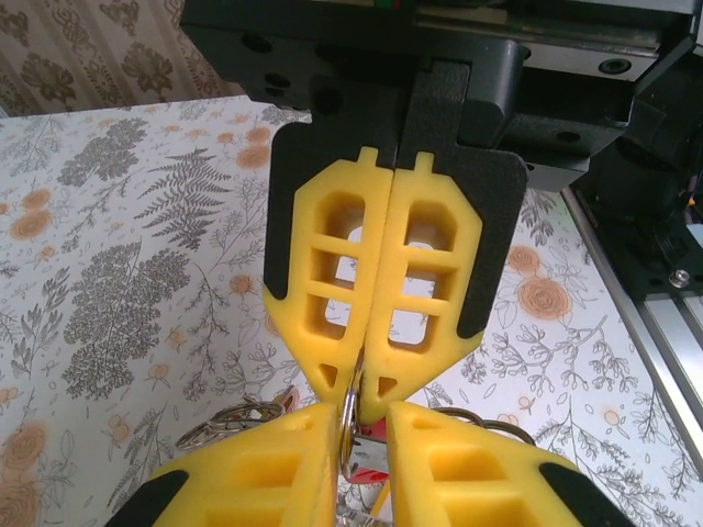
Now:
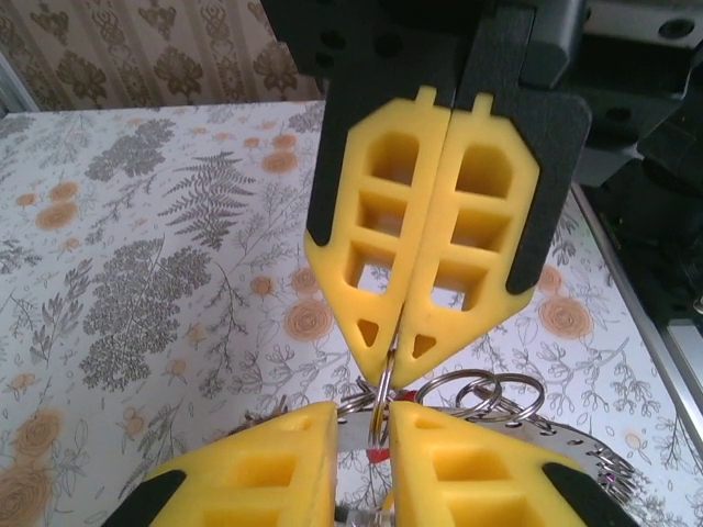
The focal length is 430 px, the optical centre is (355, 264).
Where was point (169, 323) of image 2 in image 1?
[150, 327]
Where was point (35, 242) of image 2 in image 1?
[10, 252]
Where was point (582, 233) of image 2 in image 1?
[560, 212]
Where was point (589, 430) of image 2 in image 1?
[568, 410]
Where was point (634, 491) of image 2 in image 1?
[612, 466]
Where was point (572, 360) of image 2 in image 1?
[552, 341]
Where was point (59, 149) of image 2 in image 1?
[30, 156]
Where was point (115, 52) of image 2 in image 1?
[80, 51]
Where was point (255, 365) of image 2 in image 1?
[237, 364]
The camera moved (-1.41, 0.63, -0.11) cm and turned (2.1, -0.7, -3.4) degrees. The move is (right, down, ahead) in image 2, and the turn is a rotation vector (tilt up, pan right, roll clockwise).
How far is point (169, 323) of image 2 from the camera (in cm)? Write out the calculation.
Same point in image 1: (150, 327)
Lens distortion: small
Corrected for the turn = (150, 327) rotated by (-2.1, 0.7, 3.4) degrees = (151, 331)
Parallax in x = 151 - 169 = -18 px
Pixels from centre = 151 - 355 = -204 px
Depth = (focal length · move right - pixels from centre · move ahead) / parallax = (430 · (-1.41) - (-204) · (-0.11)) / (-18) = (-606.3 - 22.44) / (-18) = -628.74 / (-18) = 34.9 cm
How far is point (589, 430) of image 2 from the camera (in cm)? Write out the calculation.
Same point in image 1: (568, 410)
Lens distortion: small
Corrected for the turn = (568, 410) rotated by (-2.1, 0.7, 3.4) degrees = (568, 442)
Parallax in x = 568 - 589 = -21 px
Pixels from centre = 568 - 355 = 213 px
Depth = (focal length · move right - pixels from centre · move ahead) / parallax = (430 · (-1.41) - 213 · (-0.11)) / (-21) = (-606.3 - (-23.43)) / (-21) = -582.87 / (-21) = 27.8 cm
